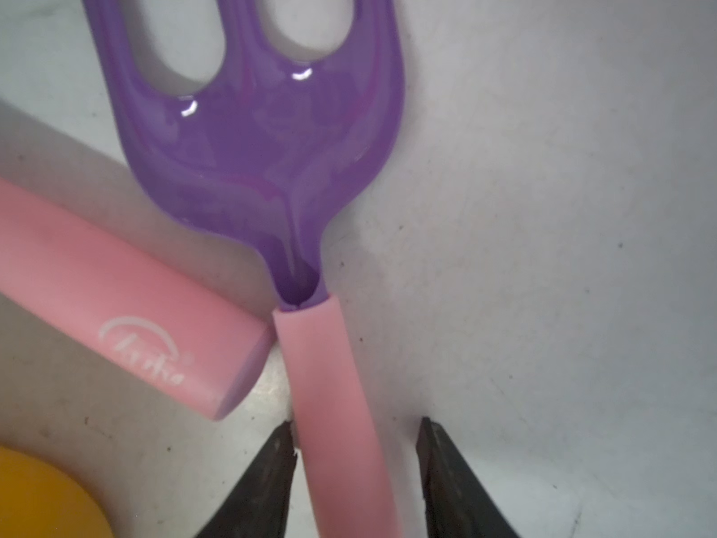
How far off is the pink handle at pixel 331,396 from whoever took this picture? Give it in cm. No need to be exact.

~7 cm

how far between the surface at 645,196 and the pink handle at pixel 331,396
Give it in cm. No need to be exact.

~10 cm

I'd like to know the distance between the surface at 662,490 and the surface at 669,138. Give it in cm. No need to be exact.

~10 cm

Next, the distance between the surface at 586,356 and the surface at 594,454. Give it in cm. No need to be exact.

~3 cm

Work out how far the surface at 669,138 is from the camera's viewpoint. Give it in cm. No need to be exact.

~8 cm

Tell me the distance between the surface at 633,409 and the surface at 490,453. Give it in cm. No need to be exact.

~5 cm

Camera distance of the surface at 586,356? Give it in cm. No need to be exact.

~9 cm

